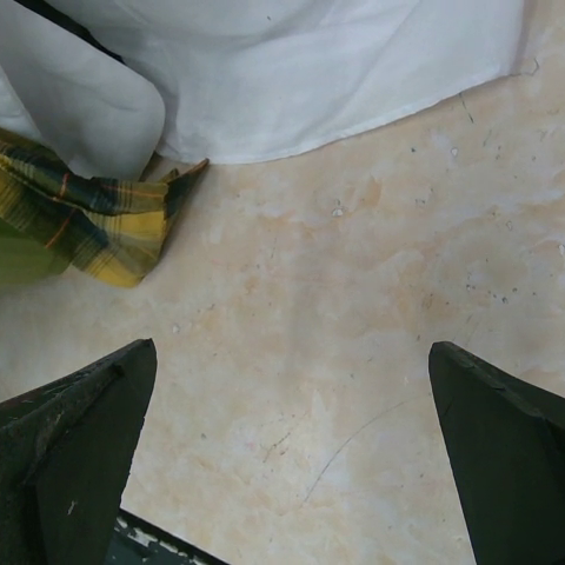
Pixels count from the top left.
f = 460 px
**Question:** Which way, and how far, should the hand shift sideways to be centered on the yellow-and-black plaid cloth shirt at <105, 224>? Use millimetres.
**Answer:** left 145 millimetres

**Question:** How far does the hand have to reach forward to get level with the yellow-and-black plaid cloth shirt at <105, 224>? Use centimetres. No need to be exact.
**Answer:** approx. 18 centimetres

